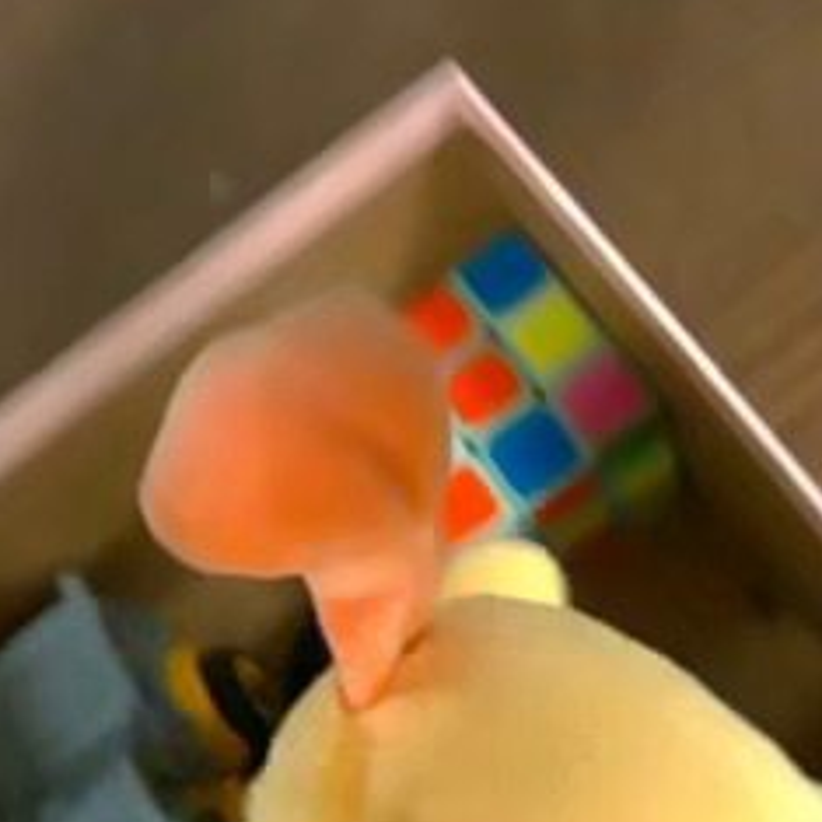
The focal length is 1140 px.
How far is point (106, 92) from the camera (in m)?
0.382
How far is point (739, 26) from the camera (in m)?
0.315
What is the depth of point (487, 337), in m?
0.245
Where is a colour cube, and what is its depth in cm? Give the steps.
Location: (561, 456)
Endpoints: (474, 255), (576, 539)
Size in pixels = sqrt((576 - 474)^2 + (539 - 255)^2) = 302 px
True size ≈ 6.6 cm
Depth = focal length * true size / size in pixels = 1140 * 6.6 / 302 = 24.9 cm
